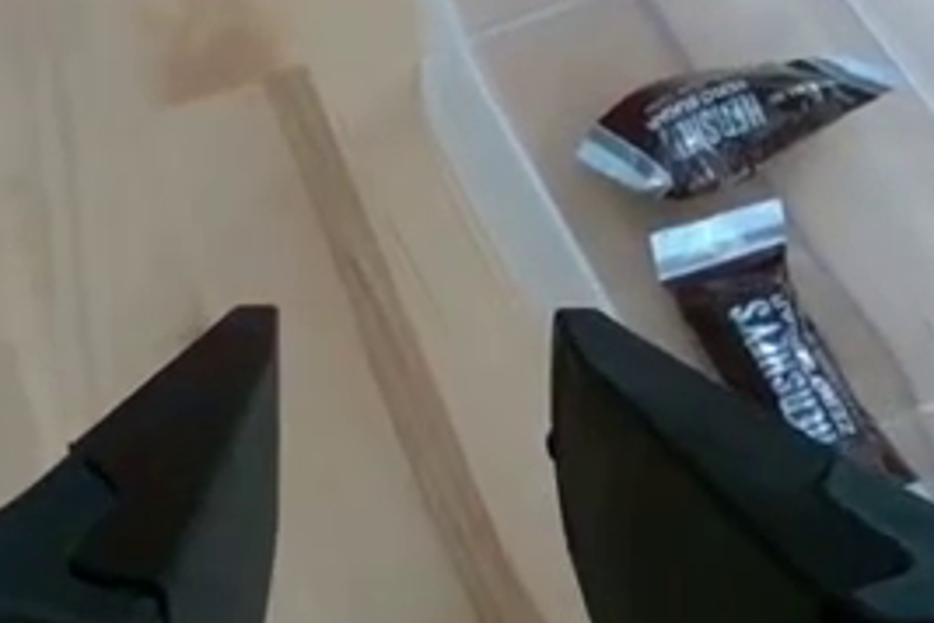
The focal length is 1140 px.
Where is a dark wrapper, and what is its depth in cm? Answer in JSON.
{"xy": [701, 127], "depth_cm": 26.2}
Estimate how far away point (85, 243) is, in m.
0.27
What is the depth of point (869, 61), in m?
0.29
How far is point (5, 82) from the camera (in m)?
0.29
